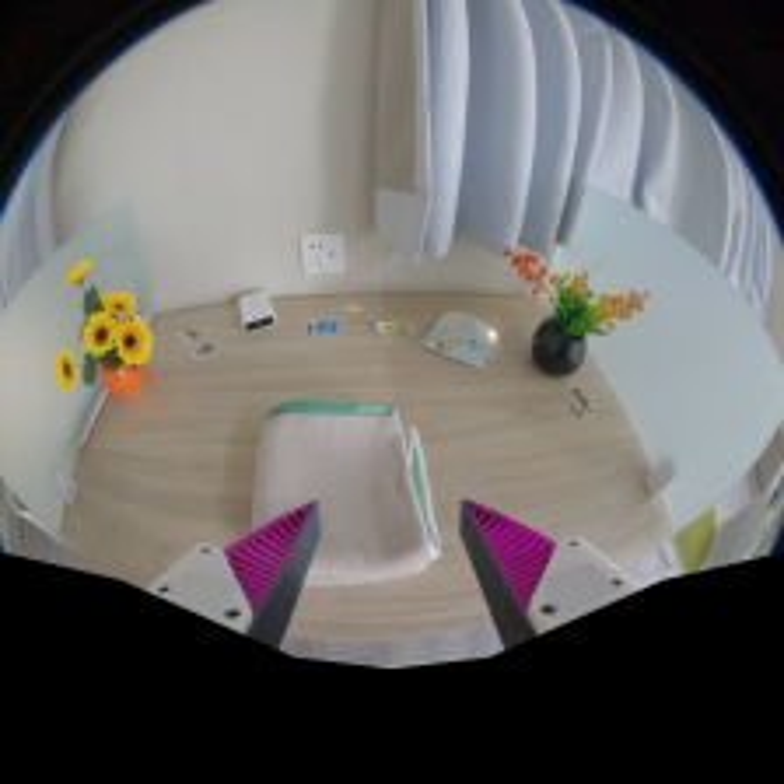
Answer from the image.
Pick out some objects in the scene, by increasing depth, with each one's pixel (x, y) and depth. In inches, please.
- folded white towel: [362, 467], 13.4 in
- black round vase: [554, 351], 18.1 in
- sticker: [201, 351], 19.4 in
- small white box: [257, 313], 21.0 in
- sticker: [390, 330], 21.6 in
- white wall socket: [323, 253], 22.1 in

